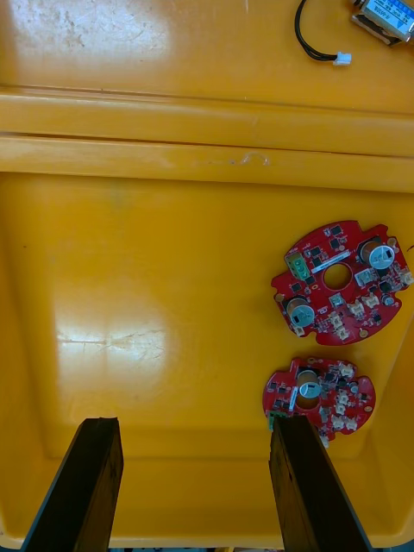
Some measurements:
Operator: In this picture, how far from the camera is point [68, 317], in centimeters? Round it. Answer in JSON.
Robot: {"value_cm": 25}
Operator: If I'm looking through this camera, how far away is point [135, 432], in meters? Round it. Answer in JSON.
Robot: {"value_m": 0.30}
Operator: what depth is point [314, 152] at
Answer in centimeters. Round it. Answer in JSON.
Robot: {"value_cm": 15}
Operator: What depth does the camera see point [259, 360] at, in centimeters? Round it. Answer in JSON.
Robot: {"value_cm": 27}
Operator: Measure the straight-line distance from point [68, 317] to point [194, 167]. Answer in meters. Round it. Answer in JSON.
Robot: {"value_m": 0.16}
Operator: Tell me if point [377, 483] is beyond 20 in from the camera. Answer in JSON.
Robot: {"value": false}
